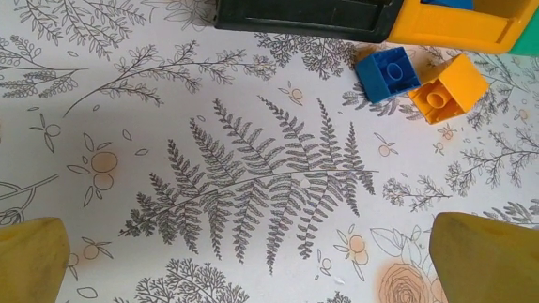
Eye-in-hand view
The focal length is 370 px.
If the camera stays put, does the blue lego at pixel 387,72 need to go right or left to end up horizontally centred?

left

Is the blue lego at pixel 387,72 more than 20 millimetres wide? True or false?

true

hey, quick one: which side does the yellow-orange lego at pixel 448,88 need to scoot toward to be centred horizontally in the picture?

left

